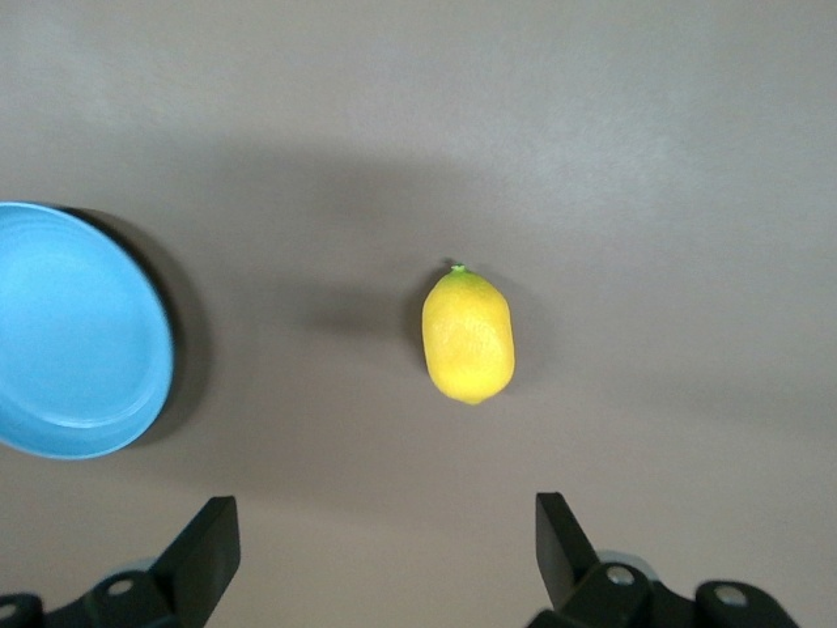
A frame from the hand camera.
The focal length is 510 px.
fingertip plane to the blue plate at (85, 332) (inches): 8.7
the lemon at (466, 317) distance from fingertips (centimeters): 16.1
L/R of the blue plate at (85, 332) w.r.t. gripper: left
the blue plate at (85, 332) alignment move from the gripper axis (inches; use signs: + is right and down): (-9.5, -0.9)
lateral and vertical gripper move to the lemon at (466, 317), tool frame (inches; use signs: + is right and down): (1.6, -1.7)
